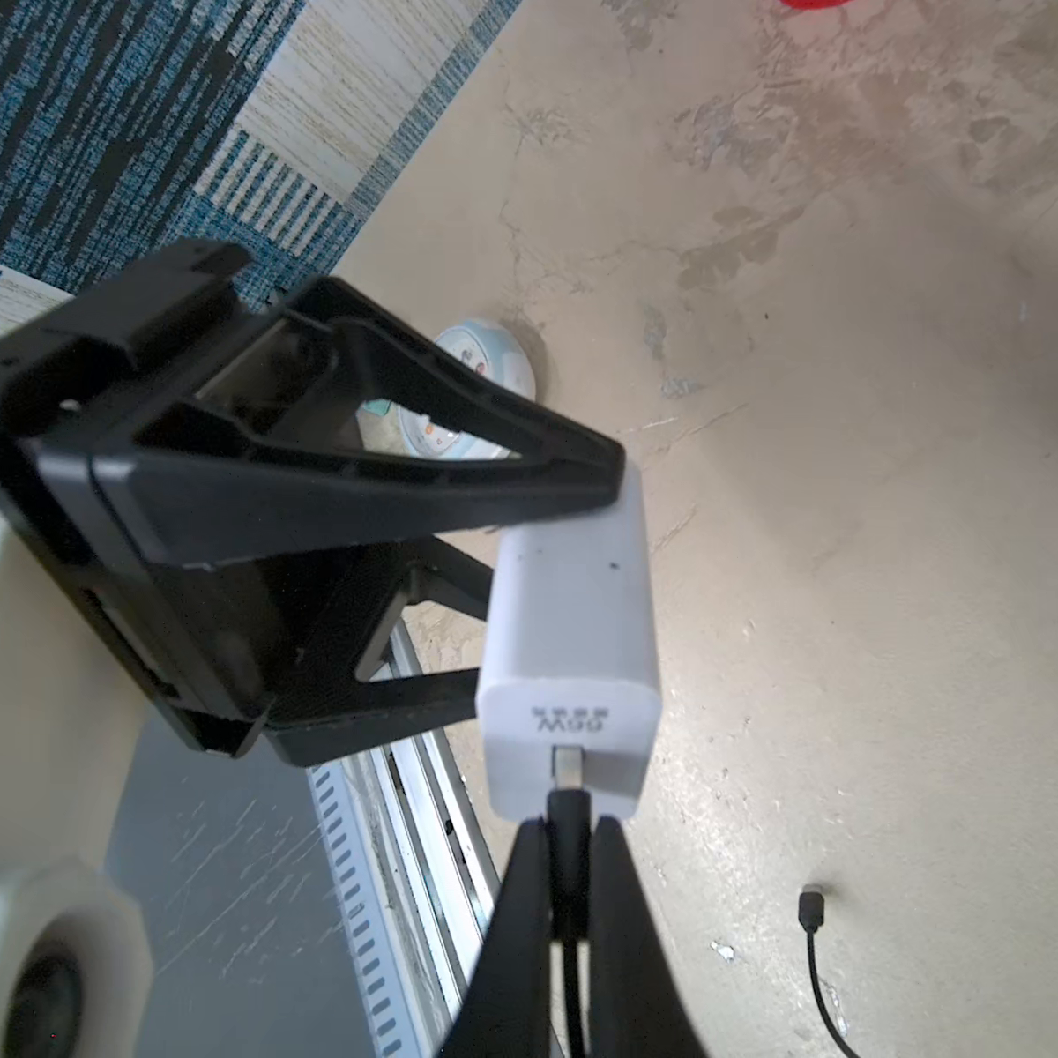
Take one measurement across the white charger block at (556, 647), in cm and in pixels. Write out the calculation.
Real size ~ 2.7 cm
Opposite edges: (484, 654), (655, 638)
Size in the image = sqrt((655 - 484)**2 + (654 - 638)**2) = 172 px
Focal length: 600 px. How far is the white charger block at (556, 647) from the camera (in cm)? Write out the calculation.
Depth = focal length * real size / size in the image = 600 * 2.7 / 172 = 9.4 cm
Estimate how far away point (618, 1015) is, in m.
0.061
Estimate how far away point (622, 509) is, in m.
0.114
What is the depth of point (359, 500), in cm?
10.1
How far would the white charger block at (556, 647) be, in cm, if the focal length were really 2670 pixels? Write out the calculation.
Depth = focal length * real size / size in the image = 2670 * 2.7 / 172 = 41.9 cm
